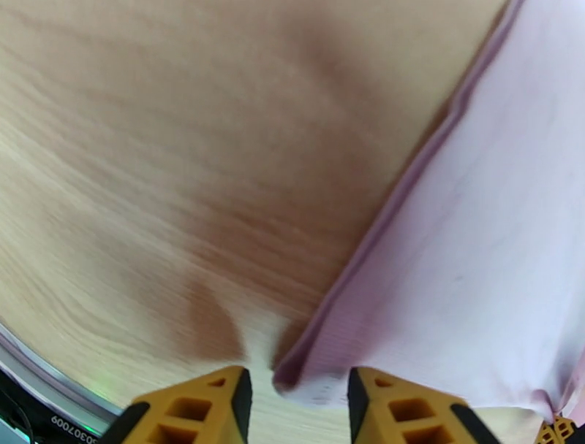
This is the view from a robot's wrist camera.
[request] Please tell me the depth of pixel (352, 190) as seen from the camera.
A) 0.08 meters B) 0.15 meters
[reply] A
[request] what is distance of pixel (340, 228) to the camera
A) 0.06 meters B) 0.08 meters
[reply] B
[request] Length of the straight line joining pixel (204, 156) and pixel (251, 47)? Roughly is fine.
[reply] 0.03 meters
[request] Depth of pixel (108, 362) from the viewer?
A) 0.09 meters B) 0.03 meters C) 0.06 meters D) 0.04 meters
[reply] A
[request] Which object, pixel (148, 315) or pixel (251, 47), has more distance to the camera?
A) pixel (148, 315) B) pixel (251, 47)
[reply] A
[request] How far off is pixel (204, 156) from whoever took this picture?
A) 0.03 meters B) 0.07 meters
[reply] B
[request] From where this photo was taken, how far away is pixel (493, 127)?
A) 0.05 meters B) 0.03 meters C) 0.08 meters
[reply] C
